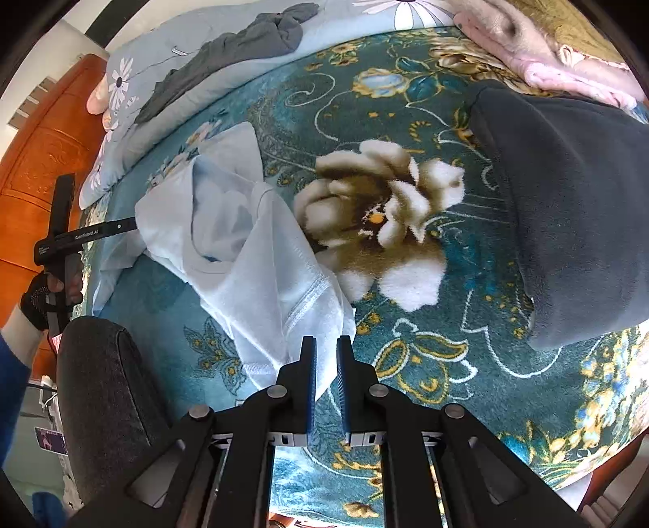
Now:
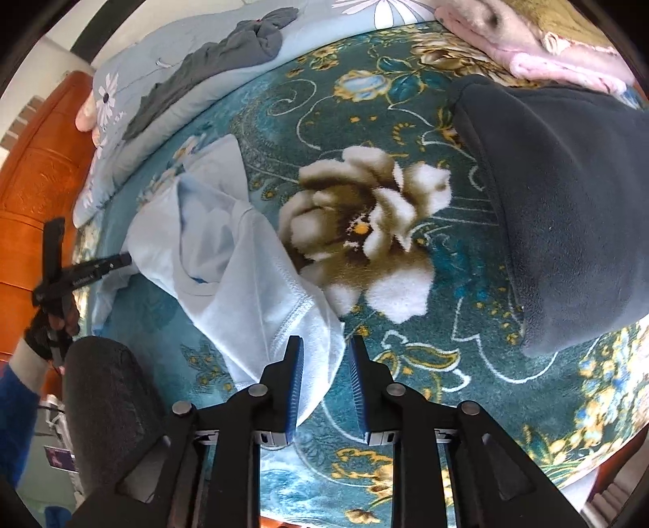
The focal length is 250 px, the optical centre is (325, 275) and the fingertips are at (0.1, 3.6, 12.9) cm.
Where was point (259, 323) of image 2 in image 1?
[275, 300]
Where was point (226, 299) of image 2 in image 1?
[241, 275]
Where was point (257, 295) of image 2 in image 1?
[274, 272]
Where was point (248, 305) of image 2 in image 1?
[265, 281]
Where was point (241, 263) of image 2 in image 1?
[259, 241]
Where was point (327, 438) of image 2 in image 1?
[331, 426]
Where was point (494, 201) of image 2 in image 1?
[506, 200]
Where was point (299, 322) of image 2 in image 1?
[314, 302]
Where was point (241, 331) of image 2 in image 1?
[255, 308]
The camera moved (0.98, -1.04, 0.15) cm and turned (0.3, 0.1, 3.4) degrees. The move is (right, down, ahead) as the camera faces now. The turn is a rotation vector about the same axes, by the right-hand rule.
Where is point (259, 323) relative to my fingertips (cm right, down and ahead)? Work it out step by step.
In image 1: (275, 300)
Lens distortion: small
With the camera's turn undone = (275, 300) rotated by (-0.3, -0.1, -3.4) degrees = (276, 304)
Disparity in y = 304 - 323 = -19 px
Pixels from centre = 304 - 275 = 29 px
Depth = (focal length * move down - pixels from centre * move ahead) / disparity = (250 * (-1.04) - 29 * 0.15) / (-19) = (-260 - 4.35) / (-19) = -264.35 / (-19) = 13.9 cm
Right of the camera ≈ -3.8 cm
Down from the camera ≈ 2.8 cm
From the fingertips = (right, down, depth) - fingertips = (-3.8, 2.8, 13.9) - (0.1, 3.6, 12.9) = (-3.9, -0.8, 1.0) cm
If I closed now, would that point be between the fingertips? maybe
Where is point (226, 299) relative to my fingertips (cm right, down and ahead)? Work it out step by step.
In image 1: (241, 275)
Lens distortion: small
With the camera's turn undone = (241, 275) rotated by (-0.3, -0.1, -3.4) degrees = (241, 281)
Disparity in y = 281 - 299 = -18 px
Pixels from centre = 281 - 275 = 6 px
Depth = (focal length * move down - pixels from centre * move ahead) / disparity = (250 * (-1.04) - 6 * 0.15) / (-18) = (-260 - 0.9) / (-18) = -260.9 / (-18) = 14.5 cm
Right of the camera ≈ -6.2 cm
Down from the camera ≈ 1.5 cm
From the fingertips = (right, down, depth) - fingertips = (-6.2, 1.5, 14.5) - (0.1, 3.6, 12.9) = (-6.3, -2.1, 1.6) cm
If I closed now, would that point be between the fingertips? no
